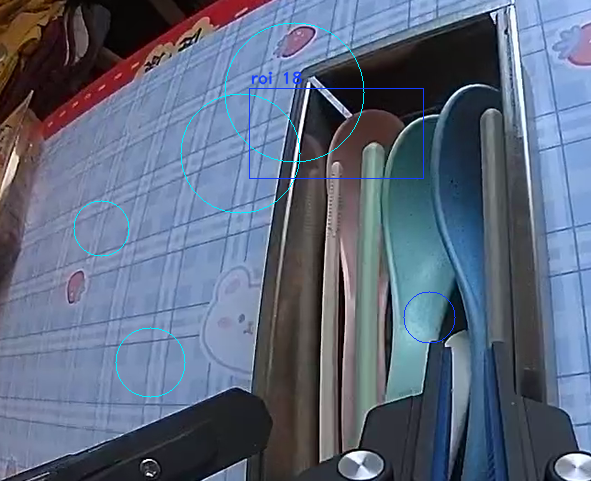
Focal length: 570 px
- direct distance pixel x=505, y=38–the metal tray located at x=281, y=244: 0.11 meters
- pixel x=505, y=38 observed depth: 0.17 meters
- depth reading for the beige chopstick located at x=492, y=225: 0.15 meters
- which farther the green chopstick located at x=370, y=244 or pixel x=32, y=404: Pixel x=32, y=404
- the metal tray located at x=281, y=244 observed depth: 0.20 meters
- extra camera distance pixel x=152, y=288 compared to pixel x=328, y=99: 0.09 meters
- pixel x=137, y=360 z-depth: 0.30 meters
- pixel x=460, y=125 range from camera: 0.18 meters
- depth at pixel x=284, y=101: 0.31 meters
